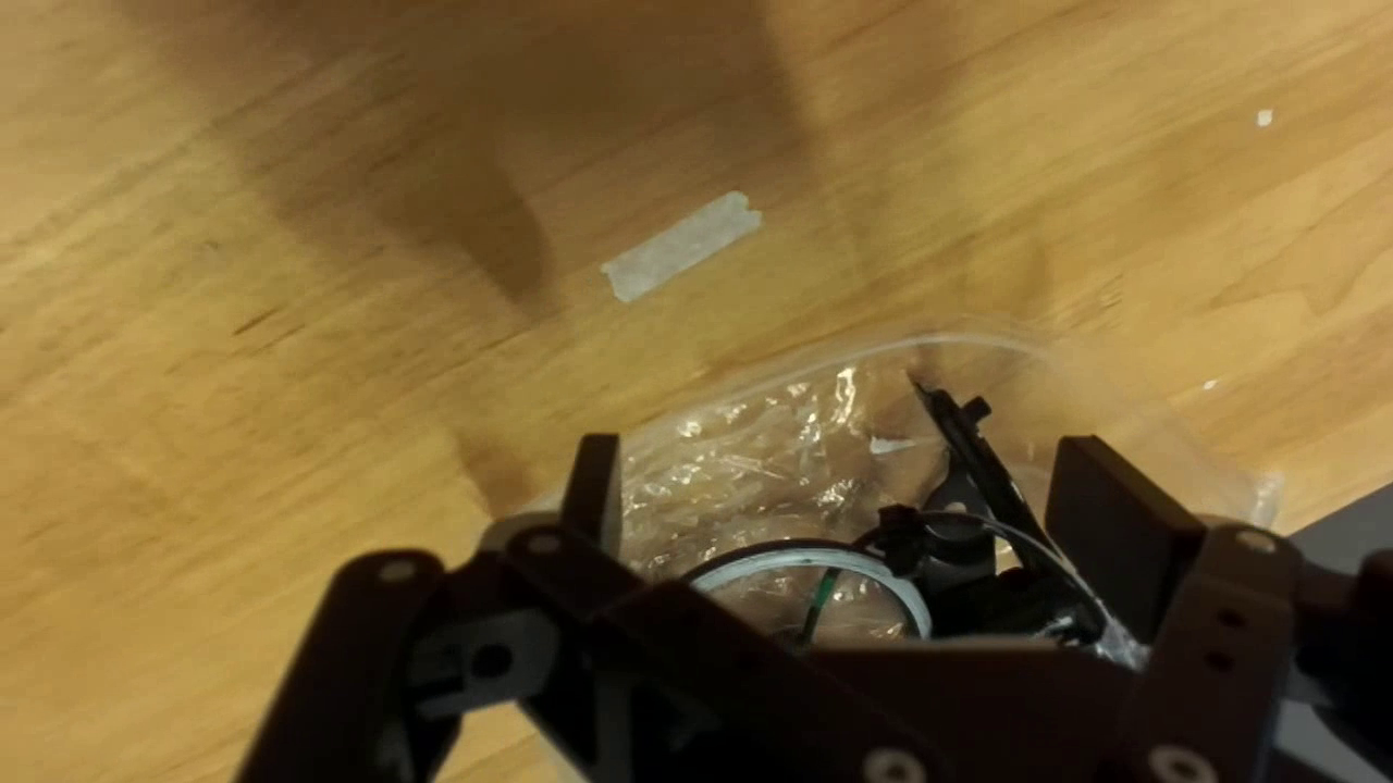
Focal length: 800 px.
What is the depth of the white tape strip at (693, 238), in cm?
20.0
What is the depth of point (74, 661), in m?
0.219
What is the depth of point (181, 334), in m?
0.175
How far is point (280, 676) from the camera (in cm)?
24.6
